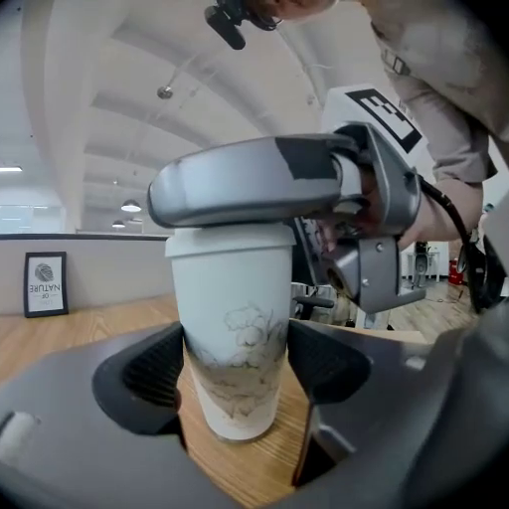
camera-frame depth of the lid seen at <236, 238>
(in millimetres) Around 62 millimetres.
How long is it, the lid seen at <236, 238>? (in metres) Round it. It's about 0.06 metres long.
